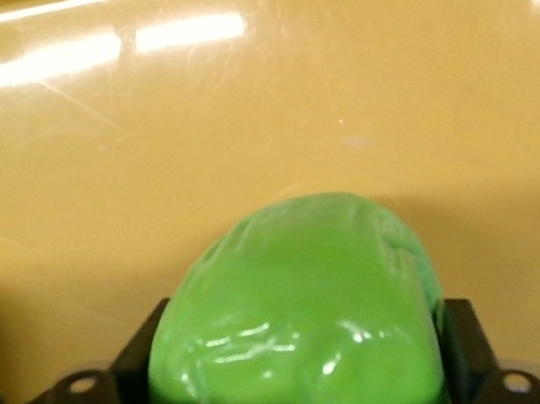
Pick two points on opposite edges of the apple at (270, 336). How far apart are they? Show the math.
True size ≈ 5.6 cm
Opposite edges: (155, 336), (437, 336)
Size in pixels = 437 - 155 = 282 px
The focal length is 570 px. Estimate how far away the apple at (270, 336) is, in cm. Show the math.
Depth = focal length * true size / size in pixels = 570 * 5.6 / 282 = 11.3 cm
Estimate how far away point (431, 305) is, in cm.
13.8
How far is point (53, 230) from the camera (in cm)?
19.4
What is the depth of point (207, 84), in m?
0.19
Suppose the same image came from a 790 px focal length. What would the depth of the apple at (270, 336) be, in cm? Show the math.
Depth = focal length * true size / size in pixels = 790 * 5.6 / 282 = 15.7 cm
